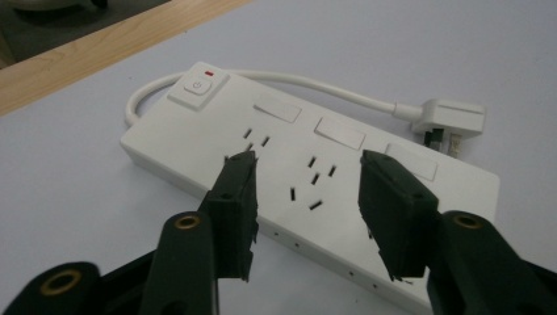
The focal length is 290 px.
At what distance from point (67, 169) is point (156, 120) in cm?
7.5

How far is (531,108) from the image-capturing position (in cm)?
21.9

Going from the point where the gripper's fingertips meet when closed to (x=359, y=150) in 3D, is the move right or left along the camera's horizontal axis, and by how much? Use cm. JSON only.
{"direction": "right", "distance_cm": 3.8}

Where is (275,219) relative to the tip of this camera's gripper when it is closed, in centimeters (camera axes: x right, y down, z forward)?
(-1.1, 2.5, 3.5)

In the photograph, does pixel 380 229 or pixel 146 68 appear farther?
pixel 146 68

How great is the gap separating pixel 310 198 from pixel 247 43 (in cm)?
17.4

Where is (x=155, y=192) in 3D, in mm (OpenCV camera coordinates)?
(-80, 23, 186)

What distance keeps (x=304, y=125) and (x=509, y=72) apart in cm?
19.4

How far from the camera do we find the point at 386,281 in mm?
134

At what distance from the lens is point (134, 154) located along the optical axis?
177 mm

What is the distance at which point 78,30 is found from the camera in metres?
1.323

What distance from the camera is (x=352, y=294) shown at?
152mm

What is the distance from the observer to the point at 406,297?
0.132 m

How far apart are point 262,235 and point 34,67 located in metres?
0.293

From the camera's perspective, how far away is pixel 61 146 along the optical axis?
0.675 feet

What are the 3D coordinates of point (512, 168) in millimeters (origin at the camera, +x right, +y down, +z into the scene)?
(158, 7, 191)

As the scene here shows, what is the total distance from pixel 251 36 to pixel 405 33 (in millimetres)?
146

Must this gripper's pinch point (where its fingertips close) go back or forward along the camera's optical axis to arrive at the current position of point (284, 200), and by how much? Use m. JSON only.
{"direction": "forward", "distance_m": 0.041}

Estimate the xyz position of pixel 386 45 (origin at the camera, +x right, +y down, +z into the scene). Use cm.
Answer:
(9.9, -10.3, 26.0)

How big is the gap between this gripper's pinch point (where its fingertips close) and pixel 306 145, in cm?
6.1

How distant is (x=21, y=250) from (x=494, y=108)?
337mm

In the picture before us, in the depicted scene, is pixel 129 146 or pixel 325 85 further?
pixel 325 85

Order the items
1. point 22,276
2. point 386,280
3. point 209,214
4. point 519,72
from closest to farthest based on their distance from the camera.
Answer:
point 209,214 < point 386,280 < point 22,276 < point 519,72

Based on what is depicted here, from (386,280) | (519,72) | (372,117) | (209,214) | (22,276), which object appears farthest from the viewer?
(519,72)

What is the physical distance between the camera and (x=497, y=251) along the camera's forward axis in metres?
0.059

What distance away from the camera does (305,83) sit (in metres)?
0.203

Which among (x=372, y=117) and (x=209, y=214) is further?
(x=372, y=117)
